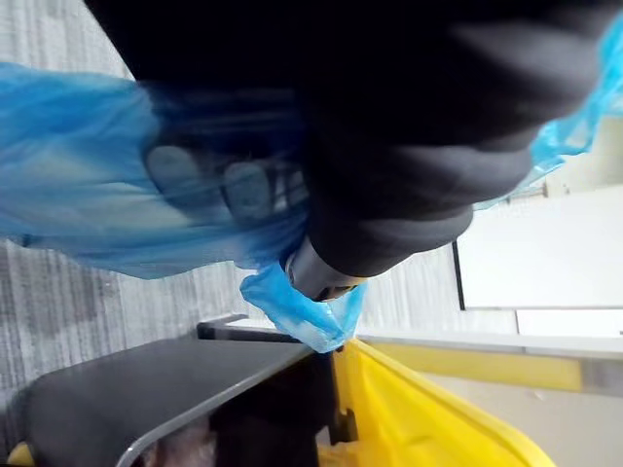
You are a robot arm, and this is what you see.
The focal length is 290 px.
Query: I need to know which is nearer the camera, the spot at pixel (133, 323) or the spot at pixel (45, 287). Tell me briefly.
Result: The spot at pixel (45, 287), it seems.
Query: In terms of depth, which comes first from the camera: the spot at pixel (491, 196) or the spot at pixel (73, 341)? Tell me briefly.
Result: the spot at pixel (491, 196)
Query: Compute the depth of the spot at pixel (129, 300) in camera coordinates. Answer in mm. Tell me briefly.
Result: I'd say 641 millimeters.
